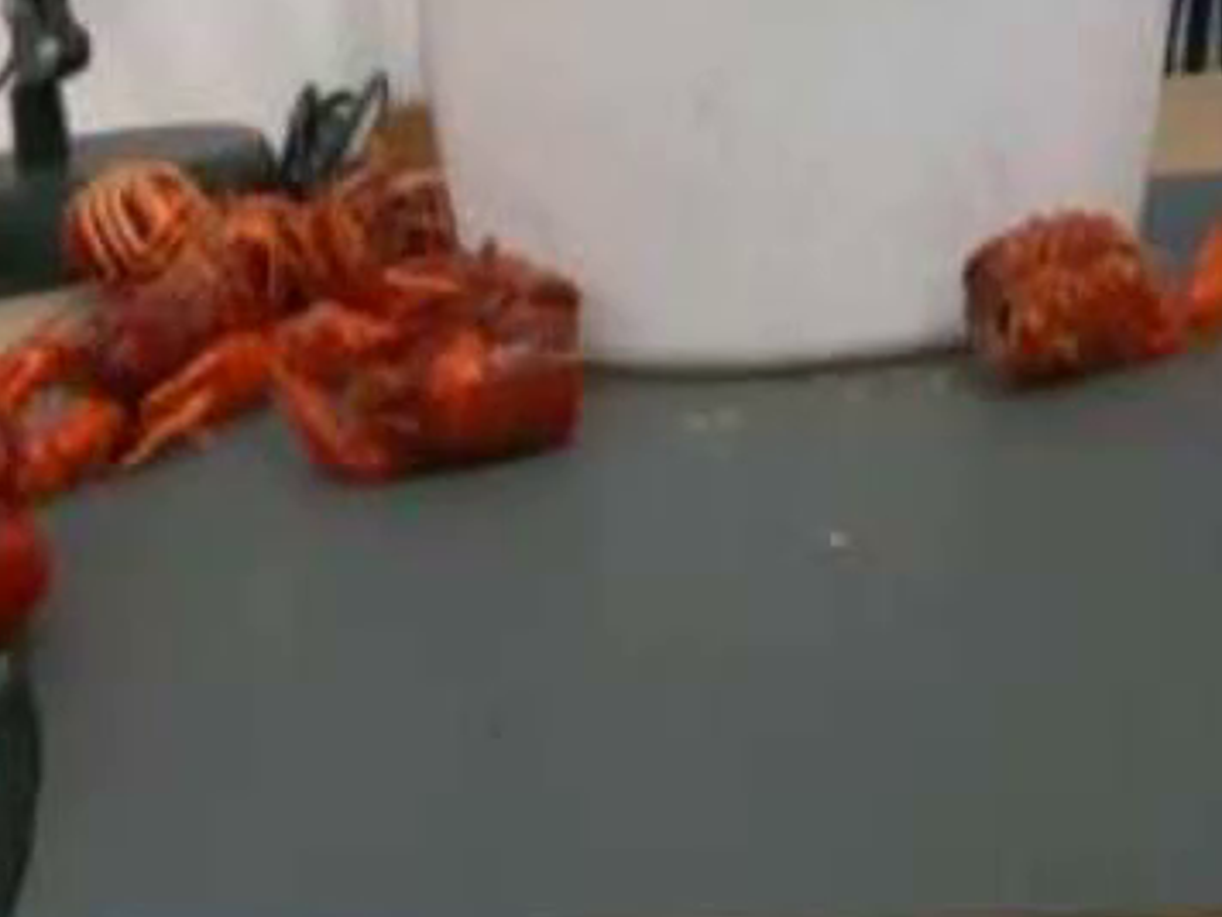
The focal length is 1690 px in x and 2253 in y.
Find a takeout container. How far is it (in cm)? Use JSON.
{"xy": [750, 84], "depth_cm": 37.7}
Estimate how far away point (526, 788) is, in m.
0.243
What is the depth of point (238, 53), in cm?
80.7
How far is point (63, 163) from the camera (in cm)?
66.5
